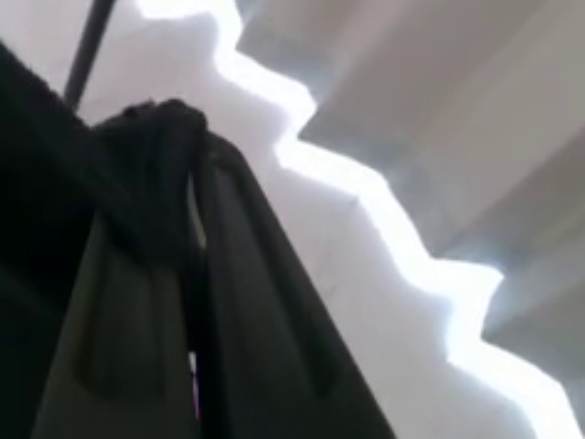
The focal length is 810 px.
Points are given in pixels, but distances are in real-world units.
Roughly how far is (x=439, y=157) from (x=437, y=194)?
2.30 inches

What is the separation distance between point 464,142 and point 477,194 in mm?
76

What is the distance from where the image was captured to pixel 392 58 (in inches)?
46.66

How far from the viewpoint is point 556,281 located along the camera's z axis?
118.4cm

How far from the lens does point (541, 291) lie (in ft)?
3.964

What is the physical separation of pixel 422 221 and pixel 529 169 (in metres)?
0.199

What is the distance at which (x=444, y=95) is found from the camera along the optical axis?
119.4 centimetres

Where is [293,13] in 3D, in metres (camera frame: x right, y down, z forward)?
(0.000, -0.324, 1.276)

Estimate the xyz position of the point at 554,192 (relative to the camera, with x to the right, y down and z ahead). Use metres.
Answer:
(0.335, -0.039, 1.162)

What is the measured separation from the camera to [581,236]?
1174mm

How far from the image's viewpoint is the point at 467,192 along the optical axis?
1.225 metres

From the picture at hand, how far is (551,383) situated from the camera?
4.161ft

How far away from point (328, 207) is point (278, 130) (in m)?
0.150

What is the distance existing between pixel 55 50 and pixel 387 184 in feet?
1.853

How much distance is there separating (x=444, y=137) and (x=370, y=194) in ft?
0.531

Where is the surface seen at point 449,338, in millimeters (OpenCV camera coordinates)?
(221, 172, 1271)

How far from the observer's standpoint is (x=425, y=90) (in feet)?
3.942

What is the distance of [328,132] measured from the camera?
1.294 m
